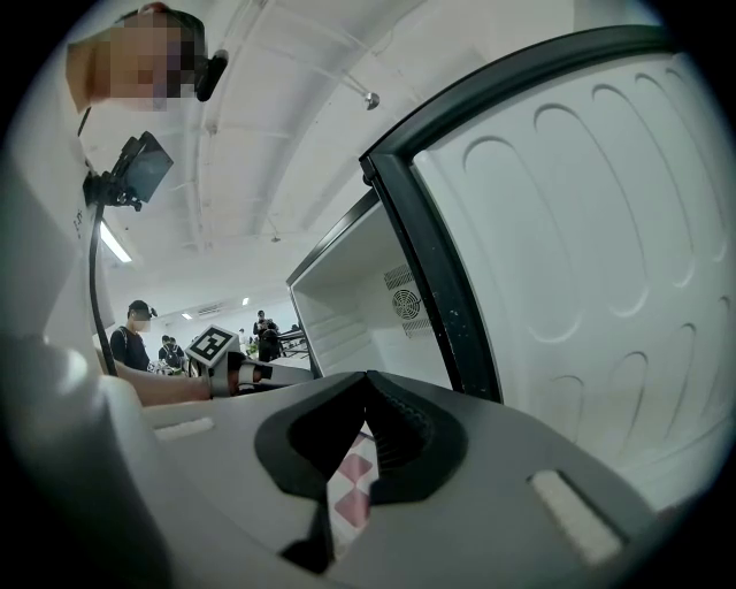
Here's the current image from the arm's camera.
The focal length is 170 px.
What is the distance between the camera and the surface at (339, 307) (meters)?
Approx. 0.530 meters
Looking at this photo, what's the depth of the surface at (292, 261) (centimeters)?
Approx. 480.3 centimeters
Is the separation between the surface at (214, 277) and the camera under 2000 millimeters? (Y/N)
N
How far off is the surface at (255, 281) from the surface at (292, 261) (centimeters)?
Approx. 119.3 centimeters
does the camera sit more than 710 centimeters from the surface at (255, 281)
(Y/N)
N
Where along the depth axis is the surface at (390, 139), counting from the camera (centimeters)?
Approx. 12.0 centimeters
